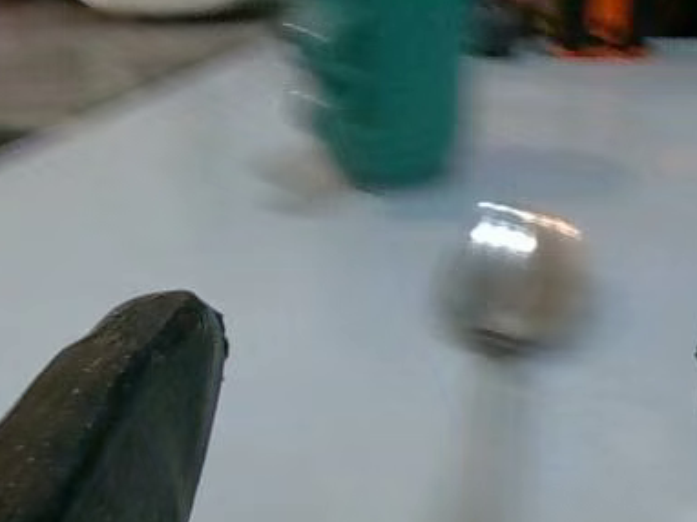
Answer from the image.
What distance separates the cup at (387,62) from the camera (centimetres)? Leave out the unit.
31.6
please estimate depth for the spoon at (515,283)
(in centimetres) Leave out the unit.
22.0
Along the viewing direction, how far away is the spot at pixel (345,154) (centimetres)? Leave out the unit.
35.2
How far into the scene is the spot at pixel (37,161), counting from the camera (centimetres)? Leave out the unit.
42.5
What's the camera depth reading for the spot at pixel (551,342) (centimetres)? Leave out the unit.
21.8
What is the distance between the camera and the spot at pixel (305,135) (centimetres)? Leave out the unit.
43.7
